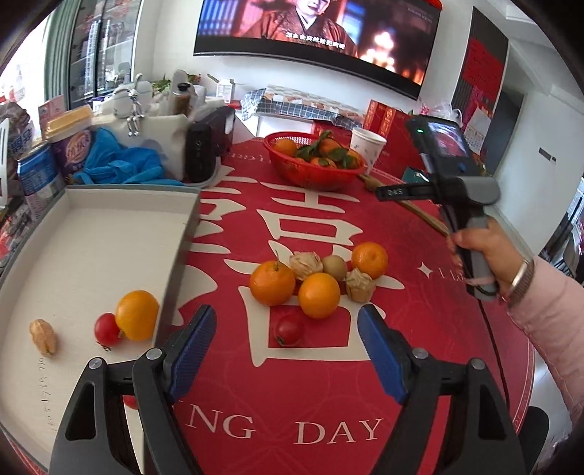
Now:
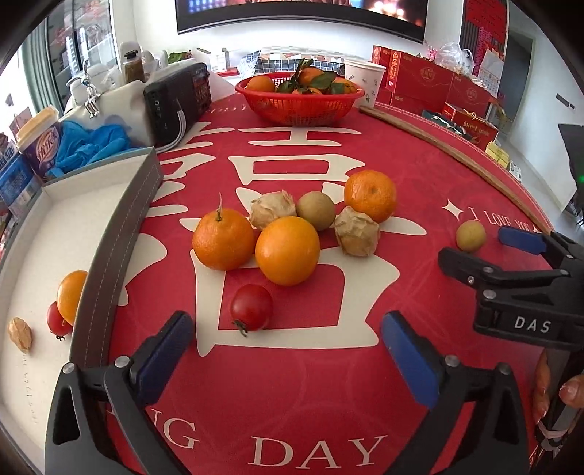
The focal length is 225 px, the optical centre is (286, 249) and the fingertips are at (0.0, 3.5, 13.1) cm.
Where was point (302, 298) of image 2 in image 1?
[324, 328]
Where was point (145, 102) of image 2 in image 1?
[186, 138]
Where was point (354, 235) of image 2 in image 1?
[360, 288]
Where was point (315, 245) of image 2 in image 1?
[338, 293]
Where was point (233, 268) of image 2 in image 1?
[278, 304]
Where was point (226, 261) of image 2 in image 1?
[276, 299]
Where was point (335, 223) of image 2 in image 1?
[347, 278]
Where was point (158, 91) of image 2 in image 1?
[203, 133]
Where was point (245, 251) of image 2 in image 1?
[289, 293]
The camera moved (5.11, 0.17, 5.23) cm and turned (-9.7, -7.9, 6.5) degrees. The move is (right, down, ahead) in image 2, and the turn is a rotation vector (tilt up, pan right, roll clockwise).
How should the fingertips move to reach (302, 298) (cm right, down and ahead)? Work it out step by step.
Match in image 1: (324, 328)
Lens distortion: small
With the camera's turn undone = (324, 328) rotated by (9.7, 7.9, -6.5) degrees = (361, 283)
Disparity in x = 361 - 302 = 59 px
Pixels from centre = 361 - 286 = 75 px
Depth = (focal length * move right - pixels from centre * move ahead) / disparity = (225 * 5.11 - 75 * 5.23) / 59 = (1149.75 - 392.25) / 59 = 757.5 / 59 = 12.8 cm
Right of the camera = (x - centre x) * depth / focal length = (302 - 286) * 12.8 / 225 = 0.9 cm
Down from the camera = (y - centre y) * depth / focal length = (298 - 249) * 12.8 / 225 = 2.8 cm
Offset = (right, down, depth) - fingertips = (0.9, 2.8, 12.8) - (0.0, 3.5, 13.1) = (0.9, -0.7, -0.3) cm
Is that point where the fingertips would close? yes
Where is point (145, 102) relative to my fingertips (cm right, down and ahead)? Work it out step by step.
Match in image 1: (186, 138)
Lens distortion: too large to triangulate
Estimated depth ~ 18.1 cm
Right of the camera ~ -16.6 cm
Down from the camera ~ -17.2 cm
Offset = (right, down, depth) - fingertips = (-16.6, -17.2, 18.1) - (0.0, 3.5, 13.1) = (-16.6, -20.7, 5.0) cm
Is that point where the fingertips would close? no
